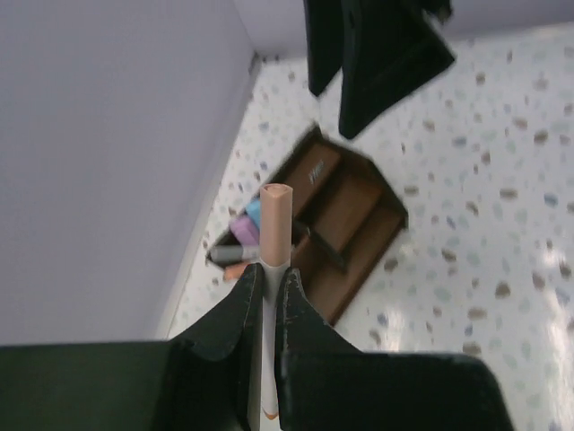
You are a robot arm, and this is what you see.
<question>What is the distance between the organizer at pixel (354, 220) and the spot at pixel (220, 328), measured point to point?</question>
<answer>33.1 centimetres</answer>
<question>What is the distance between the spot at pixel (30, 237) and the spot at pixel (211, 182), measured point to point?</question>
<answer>30.2 centimetres</answer>
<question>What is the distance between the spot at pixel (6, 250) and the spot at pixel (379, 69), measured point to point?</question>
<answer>38.0 centimetres</answer>
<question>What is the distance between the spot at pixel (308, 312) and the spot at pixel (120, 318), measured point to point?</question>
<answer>45.9 centimetres</answer>
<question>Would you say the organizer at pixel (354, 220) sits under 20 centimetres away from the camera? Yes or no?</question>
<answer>no</answer>
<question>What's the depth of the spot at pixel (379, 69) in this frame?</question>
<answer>20.5 centimetres</answer>
